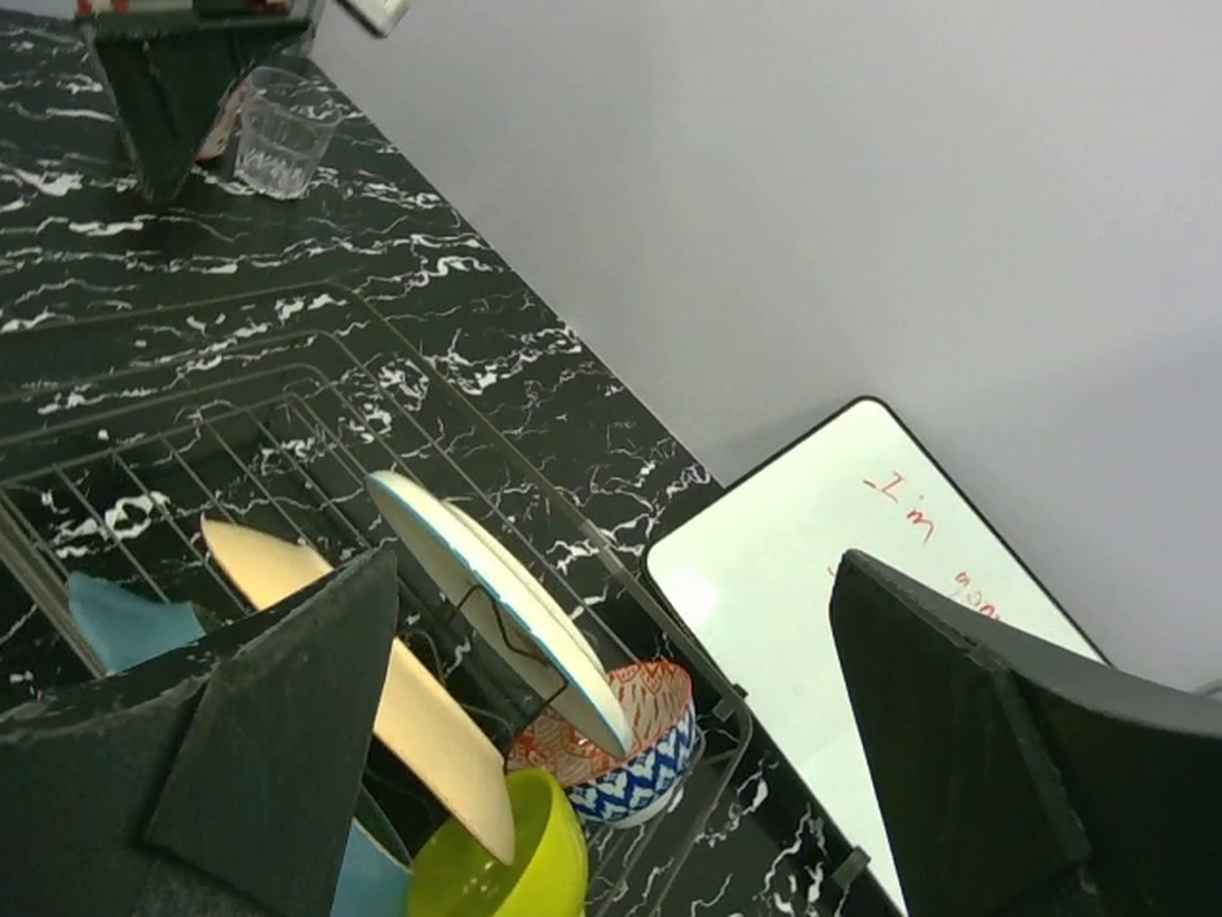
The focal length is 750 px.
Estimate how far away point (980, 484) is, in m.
0.696
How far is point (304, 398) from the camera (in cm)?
57.7
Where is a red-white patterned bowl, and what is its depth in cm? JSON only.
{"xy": [621, 793], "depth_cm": 38.4}
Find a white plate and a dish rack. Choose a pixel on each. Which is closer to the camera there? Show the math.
White plate: at (455, 554), depth ≈ 31.9 cm
Dish rack: at (249, 409), depth ≈ 54.1 cm
Compare the depths: 31.9 < 54.1
Closer to the camera: white plate
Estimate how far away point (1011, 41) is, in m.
0.574
